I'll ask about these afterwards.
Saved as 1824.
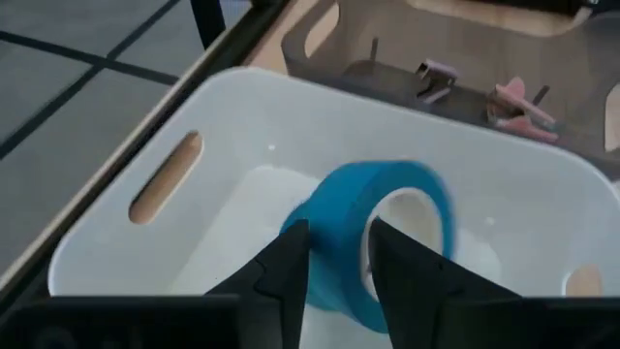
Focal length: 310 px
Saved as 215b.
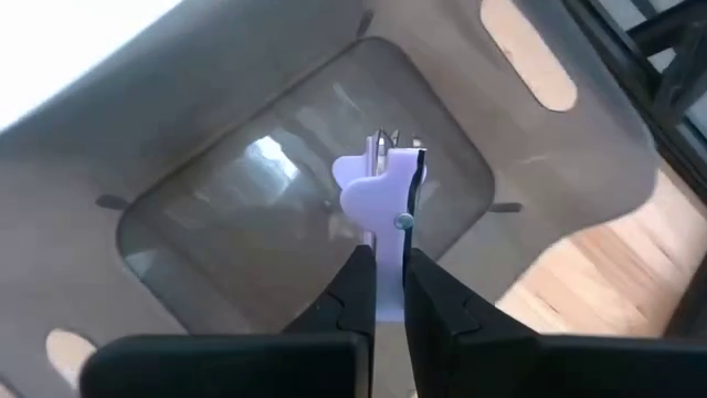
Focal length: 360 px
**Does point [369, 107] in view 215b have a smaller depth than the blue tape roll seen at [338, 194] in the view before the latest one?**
no

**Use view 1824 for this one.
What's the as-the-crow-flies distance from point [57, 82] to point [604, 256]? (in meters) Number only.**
2.119

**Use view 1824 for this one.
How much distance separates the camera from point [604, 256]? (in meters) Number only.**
0.119

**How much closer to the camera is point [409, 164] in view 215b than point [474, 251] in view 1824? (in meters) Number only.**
0.088

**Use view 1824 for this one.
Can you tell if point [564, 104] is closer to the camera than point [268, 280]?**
no

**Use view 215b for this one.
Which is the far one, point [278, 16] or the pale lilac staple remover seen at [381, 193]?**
point [278, 16]

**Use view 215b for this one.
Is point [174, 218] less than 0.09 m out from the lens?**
no

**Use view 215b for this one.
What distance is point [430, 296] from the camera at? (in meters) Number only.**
0.072

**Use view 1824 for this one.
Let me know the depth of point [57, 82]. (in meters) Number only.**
1.600

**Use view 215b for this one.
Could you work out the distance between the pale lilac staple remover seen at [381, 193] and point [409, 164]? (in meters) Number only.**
0.011

